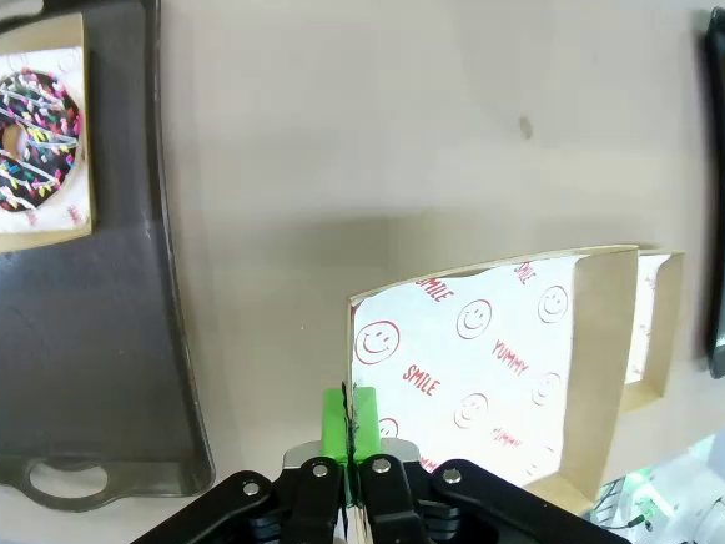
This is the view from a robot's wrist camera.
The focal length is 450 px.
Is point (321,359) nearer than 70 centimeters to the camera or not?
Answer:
Yes.
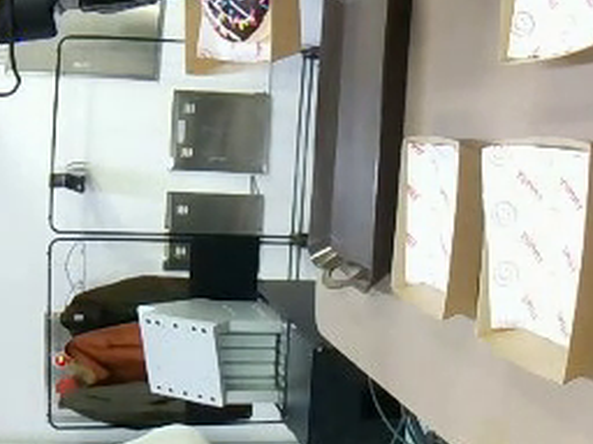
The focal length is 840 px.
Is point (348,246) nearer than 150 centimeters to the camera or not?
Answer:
Yes.
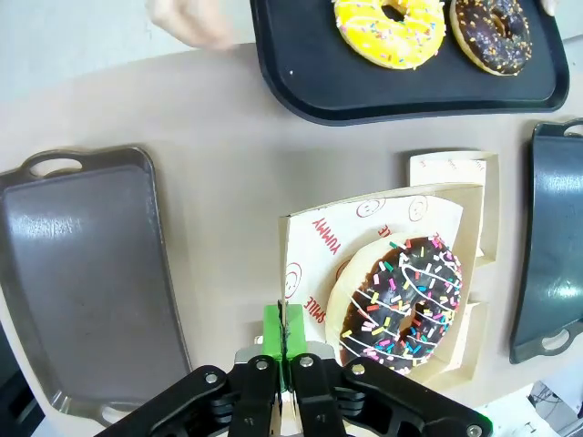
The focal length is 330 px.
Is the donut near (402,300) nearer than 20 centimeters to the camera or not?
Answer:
Yes.
